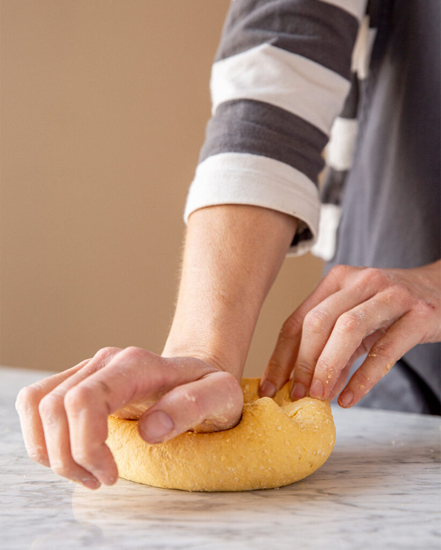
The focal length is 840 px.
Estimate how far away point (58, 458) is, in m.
0.583
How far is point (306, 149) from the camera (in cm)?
88.3
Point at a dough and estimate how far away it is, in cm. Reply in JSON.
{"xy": [234, 449], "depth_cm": 66.4}
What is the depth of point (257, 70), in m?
0.881
